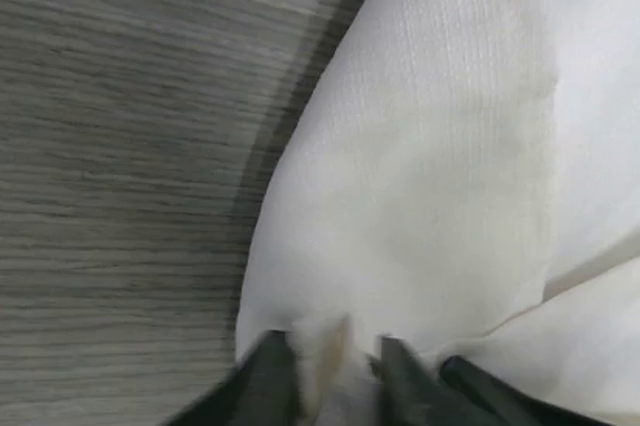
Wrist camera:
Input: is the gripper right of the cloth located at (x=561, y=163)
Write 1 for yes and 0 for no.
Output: 0
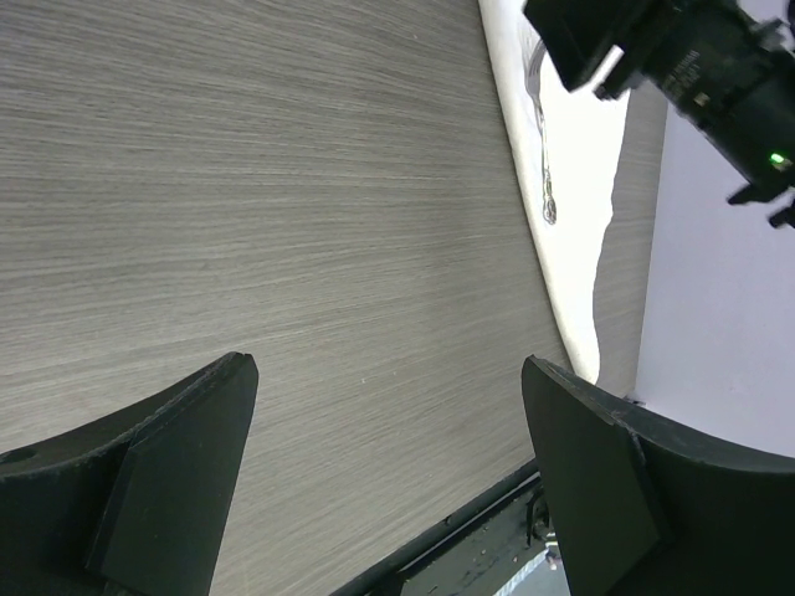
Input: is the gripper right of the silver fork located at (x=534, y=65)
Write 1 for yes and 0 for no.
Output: 0
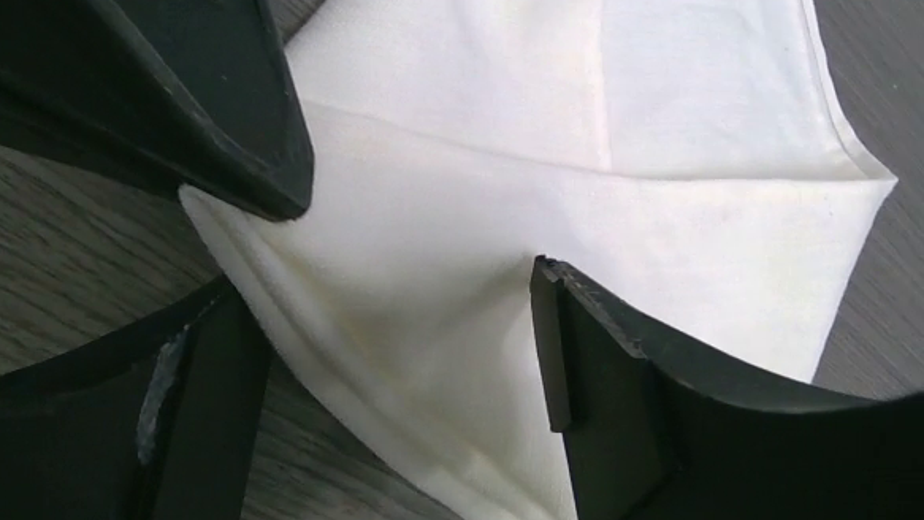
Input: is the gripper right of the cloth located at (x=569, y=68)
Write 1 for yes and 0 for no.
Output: 0
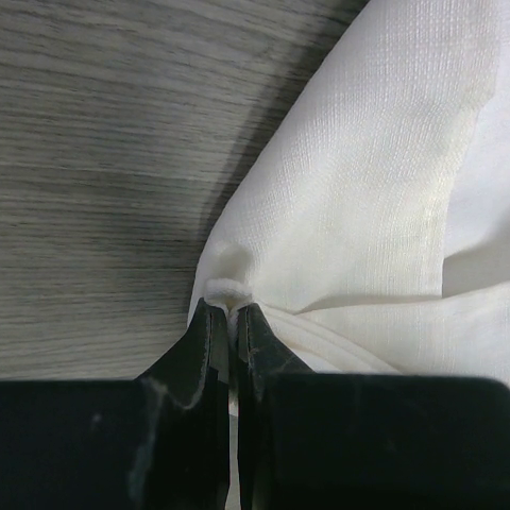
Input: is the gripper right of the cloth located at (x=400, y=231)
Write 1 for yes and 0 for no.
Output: 0
